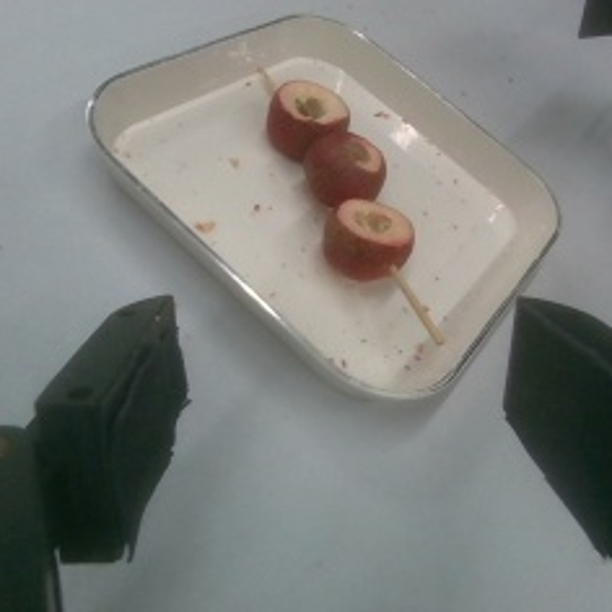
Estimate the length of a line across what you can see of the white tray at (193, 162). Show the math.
Real span ≈ 15.4 cm
Edges: (166, 58), (490, 325)
Apparent span = √((490 - 166)² + (325 - 58)²) = 420 px
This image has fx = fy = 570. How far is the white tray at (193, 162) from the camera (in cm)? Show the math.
Depth = focal length × real span / apparent span = 570 × 15.4 / 420 = 20.9 cm
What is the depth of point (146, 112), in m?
0.21
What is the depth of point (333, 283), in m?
0.20
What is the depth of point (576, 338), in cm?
8.3
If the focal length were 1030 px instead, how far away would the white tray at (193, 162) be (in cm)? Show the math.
Depth = focal length × real span / apparent span = 1030 × 15.4 / 420 = 37.8 cm
